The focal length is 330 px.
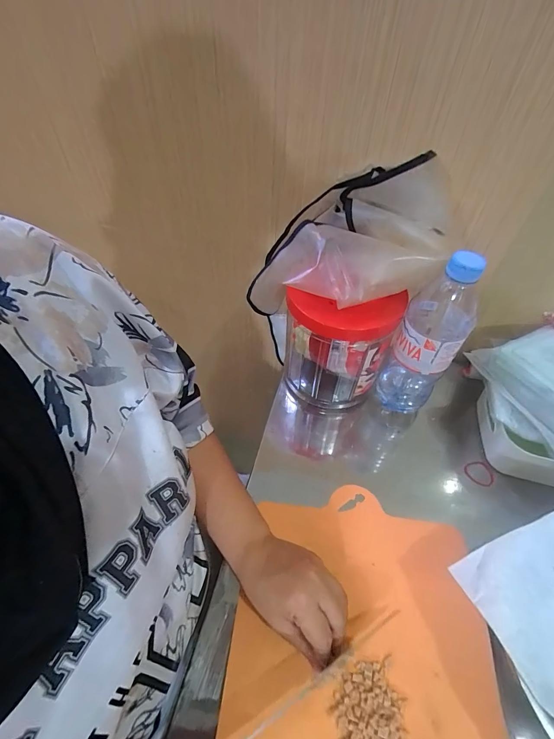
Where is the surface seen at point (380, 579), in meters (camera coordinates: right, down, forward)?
(0.108, 0.218, 0.343)

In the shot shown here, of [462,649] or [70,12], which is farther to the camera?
[70,12]

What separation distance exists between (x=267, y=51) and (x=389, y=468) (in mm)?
604

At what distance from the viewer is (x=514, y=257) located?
0.44m

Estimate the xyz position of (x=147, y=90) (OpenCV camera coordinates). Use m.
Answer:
(-0.155, -0.333, 0.395)

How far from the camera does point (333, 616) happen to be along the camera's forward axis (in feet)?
0.93

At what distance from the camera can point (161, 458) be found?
0.24 m

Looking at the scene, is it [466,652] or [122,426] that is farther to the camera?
[466,652]

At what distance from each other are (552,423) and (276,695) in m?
0.39

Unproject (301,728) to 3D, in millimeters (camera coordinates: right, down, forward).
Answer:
(21, 303, 279)

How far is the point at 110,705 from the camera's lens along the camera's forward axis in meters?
0.20

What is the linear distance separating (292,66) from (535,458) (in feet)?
1.68

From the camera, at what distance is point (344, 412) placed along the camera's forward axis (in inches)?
19.24

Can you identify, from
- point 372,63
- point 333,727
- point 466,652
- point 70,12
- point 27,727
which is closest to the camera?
point 27,727

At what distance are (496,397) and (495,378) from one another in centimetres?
2.8

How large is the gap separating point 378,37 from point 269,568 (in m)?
0.58

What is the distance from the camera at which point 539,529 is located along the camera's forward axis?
29.9cm

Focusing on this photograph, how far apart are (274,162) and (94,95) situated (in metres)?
0.24

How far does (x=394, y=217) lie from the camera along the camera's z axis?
0.36 m

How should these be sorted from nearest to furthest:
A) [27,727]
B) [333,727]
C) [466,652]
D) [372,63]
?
1. [27,727]
2. [333,727]
3. [466,652]
4. [372,63]

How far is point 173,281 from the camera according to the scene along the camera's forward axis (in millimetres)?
596

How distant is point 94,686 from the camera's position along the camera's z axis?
19.2 centimetres
